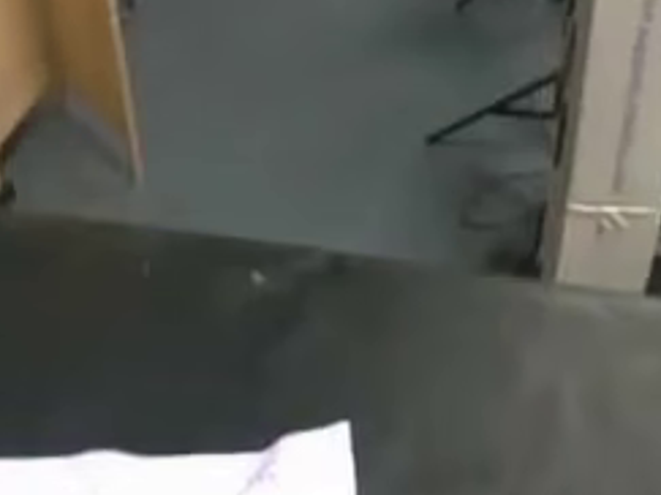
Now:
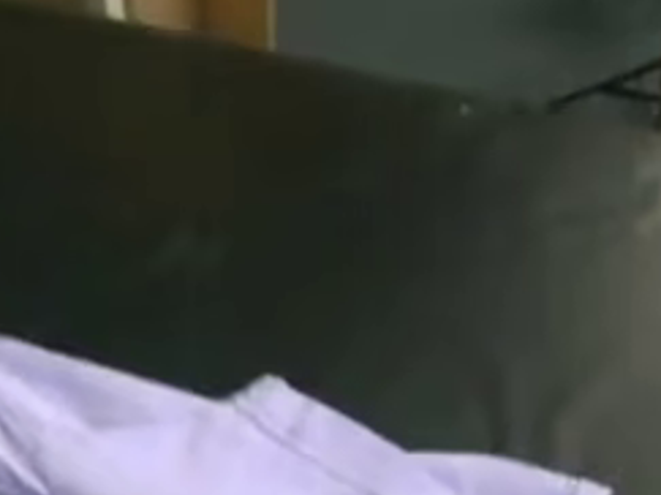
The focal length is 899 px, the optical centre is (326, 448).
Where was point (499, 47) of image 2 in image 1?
[380, 76]
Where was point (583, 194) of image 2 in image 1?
[446, 430]
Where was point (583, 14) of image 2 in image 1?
[464, 31]
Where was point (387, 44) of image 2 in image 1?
[262, 85]
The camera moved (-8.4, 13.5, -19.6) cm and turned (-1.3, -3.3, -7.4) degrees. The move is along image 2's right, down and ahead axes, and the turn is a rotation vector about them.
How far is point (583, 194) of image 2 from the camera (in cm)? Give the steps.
Match in image 1: (446, 430)
Lens distortion: small
With the camera's turn undone = (446, 430) rotated by (1.3, 3.3, 7.4) degrees = (502, 428)
Disparity in y = 428 - 194 = 234 px
Pixels from centre = 428 - 448 = -20 px
Depth = (focal length × move down - pixels from centre × move ahead) / disparity = (899 × 13.5 - (-20) × (-19.6)) / 234 = (12136.5 - 392) / 234 = 11744.5 / 234 = 50.2 cm
